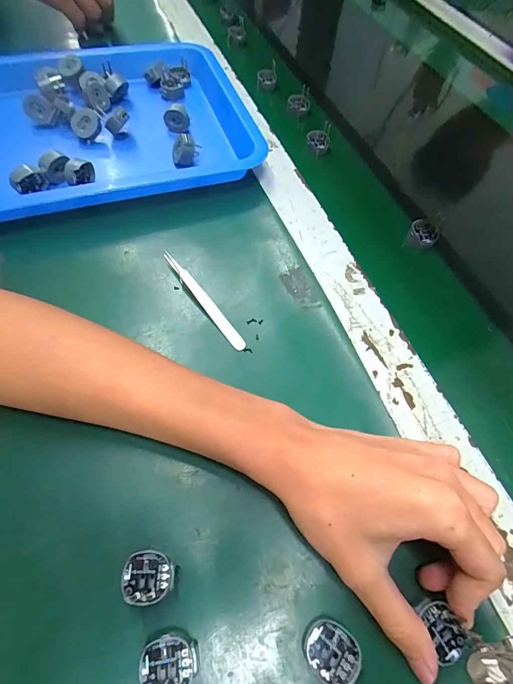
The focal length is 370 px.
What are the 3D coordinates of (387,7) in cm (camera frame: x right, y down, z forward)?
(31.7, -80.8, 89.1)

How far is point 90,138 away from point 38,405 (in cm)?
31.9

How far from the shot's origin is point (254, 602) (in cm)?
20.6

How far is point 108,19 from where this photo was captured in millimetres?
560

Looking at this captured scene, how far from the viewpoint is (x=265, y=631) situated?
0.654 feet

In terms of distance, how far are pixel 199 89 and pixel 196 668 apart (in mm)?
573

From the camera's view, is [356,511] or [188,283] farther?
[188,283]

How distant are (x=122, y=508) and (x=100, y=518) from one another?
13 millimetres

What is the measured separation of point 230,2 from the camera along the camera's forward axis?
61.2 cm

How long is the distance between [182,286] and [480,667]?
28.6cm

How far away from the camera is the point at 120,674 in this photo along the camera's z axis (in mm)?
188

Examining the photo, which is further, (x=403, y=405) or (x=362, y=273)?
(x=362, y=273)

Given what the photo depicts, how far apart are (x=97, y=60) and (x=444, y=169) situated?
1.11 m

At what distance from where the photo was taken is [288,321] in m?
0.30

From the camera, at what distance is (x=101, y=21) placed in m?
0.56

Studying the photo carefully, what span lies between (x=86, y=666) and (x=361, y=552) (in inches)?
6.01

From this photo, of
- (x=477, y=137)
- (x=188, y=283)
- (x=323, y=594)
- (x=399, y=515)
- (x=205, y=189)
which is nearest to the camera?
(x=399, y=515)

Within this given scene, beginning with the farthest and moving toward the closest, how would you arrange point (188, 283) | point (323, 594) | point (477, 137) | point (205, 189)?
point (477, 137) → point (205, 189) → point (188, 283) → point (323, 594)

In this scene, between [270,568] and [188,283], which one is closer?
[270,568]

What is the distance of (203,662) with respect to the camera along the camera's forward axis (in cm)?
19.2

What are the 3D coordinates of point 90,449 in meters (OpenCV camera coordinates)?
(-0.111, 0.072, 0.245)

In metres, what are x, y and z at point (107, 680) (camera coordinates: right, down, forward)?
(-0.076, 0.171, 0.187)

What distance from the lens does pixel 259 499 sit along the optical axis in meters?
0.23
